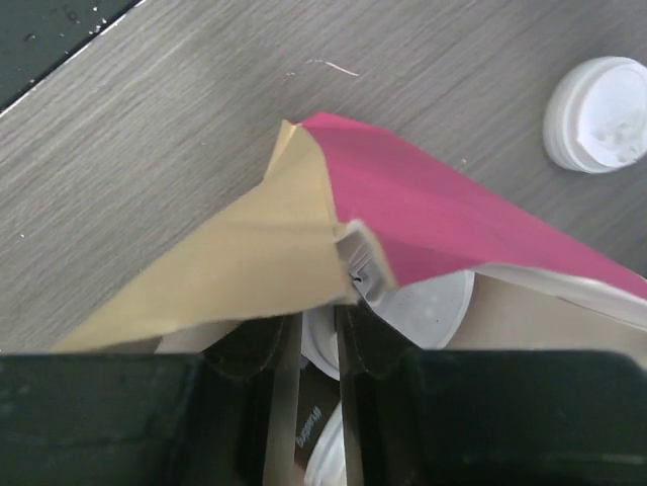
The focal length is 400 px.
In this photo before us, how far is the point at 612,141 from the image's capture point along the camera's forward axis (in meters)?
0.31

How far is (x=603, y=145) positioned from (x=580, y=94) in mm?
45

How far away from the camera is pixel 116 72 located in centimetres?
23.8

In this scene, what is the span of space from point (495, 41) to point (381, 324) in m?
0.28

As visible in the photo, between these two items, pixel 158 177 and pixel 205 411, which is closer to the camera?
pixel 205 411

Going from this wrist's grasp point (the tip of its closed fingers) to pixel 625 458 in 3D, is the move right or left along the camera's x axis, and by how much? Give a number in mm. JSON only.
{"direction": "right", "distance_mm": 25}

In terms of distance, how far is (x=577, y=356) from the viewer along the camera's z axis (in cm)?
3.5

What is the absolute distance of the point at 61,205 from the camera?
258 millimetres

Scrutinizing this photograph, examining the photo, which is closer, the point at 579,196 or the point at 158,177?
the point at 158,177

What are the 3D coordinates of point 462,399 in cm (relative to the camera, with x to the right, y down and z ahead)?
(1.1, 1.3, 3.2)

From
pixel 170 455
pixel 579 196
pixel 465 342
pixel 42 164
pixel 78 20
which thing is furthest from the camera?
pixel 579 196

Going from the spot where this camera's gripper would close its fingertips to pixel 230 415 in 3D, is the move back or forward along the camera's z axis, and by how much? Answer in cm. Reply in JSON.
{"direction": "back", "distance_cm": 10.1}

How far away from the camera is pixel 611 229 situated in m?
0.39

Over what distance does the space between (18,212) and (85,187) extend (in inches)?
1.73

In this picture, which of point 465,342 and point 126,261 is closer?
point 465,342

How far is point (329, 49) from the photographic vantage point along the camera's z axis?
0.26 metres

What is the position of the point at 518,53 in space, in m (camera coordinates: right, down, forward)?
(0.147, -0.144, 0.299)

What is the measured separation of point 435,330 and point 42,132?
10.05 inches

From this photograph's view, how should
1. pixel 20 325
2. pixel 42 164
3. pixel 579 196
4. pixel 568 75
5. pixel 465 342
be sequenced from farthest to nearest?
pixel 579 196 → pixel 568 75 → pixel 20 325 → pixel 42 164 → pixel 465 342

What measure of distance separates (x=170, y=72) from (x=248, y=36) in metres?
0.05

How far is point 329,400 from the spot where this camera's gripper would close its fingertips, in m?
0.09

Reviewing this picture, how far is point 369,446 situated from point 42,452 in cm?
4.4

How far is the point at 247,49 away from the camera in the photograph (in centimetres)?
25.2

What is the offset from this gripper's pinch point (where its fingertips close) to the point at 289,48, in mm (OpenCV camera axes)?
(-20, -145, 108)

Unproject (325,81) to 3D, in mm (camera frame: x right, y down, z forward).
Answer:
(0, -110, 271)

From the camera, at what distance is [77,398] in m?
0.03

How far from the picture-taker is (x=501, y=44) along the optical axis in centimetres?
29.3
